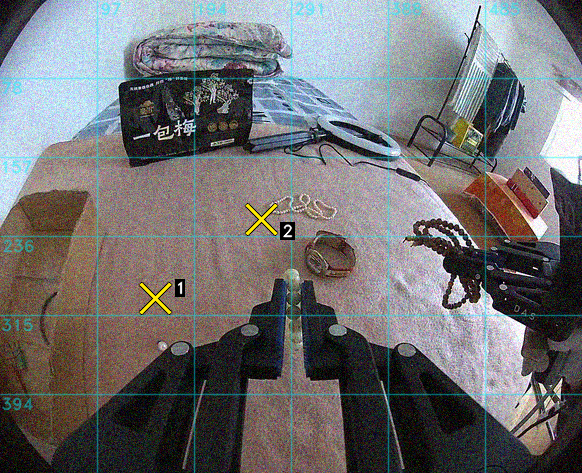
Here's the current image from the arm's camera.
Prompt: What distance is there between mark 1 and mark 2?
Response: About 0.160 m, straight-line.

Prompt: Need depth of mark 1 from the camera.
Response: 0.183 m, roughly.

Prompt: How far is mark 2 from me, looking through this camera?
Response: The camera is 0.286 m from mark 2.

